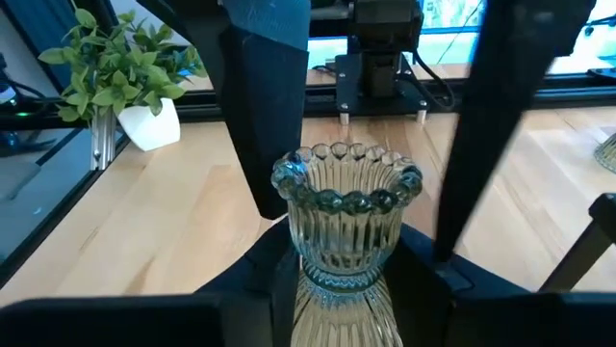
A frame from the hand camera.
how far apart the spot at pixel (240, 78) and the spot at pixel (599, 270)
Give it in metres.
0.306 metres
What's the 3D distance the spot at pixel (439, 88) to the spot at pixel (517, 308)? Give it in metres.
0.462 metres
The spot at pixel (385, 249) from the spot at pixel (587, 114), distance? Give it in metres.
0.476 metres
Tell me the distance from the viewpoint to the spot at pixel (418, 114). Give it in metres.
0.418 metres
Give me the range from the camera to the spot at pixel (517, 308). Give it in metres.
0.042 metres
What's the front-to-back distance from the spot at pixel (240, 78) to the spot at pixel (599, 270), relative to the camera? Give it in metres.
0.158 metres
